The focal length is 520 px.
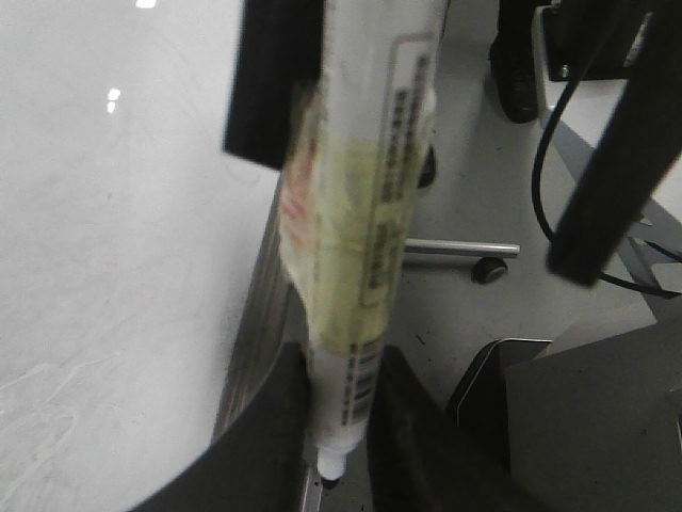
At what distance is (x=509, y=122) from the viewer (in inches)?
55.78

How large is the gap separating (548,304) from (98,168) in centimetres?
112.3

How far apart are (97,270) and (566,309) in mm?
1135

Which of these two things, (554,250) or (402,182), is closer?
(402,182)

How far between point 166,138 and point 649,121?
0.666ft

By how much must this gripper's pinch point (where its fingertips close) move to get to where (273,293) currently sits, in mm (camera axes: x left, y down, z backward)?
(31, -6, -123)

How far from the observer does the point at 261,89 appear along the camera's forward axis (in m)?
0.075

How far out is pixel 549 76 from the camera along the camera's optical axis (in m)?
0.420

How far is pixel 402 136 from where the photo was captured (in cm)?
6.5

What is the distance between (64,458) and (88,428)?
11 millimetres

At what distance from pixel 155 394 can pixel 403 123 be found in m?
0.168

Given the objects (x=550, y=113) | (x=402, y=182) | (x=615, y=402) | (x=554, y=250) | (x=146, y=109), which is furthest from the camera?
(x=615, y=402)

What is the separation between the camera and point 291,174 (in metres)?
0.084

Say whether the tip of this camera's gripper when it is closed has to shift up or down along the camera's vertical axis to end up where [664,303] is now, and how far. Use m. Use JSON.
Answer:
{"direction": "down", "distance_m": 0.035}

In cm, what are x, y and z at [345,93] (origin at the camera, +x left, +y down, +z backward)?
(0.0, -1.7, -6.2)

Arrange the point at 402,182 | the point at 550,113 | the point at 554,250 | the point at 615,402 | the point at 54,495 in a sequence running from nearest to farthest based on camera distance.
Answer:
the point at 402,182
the point at 554,250
the point at 54,495
the point at 550,113
the point at 615,402

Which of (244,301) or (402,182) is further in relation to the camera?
(244,301)

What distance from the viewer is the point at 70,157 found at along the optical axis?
20.1 cm

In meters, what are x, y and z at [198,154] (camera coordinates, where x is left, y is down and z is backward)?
(0.066, -0.037, -0.243)

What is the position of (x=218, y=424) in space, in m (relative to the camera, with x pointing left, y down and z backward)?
(0.048, 0.074, -0.206)

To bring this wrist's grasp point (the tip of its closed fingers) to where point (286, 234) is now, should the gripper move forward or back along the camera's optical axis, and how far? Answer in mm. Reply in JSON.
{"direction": "back", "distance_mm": 20}

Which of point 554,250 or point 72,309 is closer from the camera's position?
point 554,250

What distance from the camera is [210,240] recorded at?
0.233 m

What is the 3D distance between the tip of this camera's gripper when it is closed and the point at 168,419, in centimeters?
10.7

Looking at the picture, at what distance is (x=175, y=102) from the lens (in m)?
0.243

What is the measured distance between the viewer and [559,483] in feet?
2.193

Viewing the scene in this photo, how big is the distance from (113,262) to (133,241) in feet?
0.041
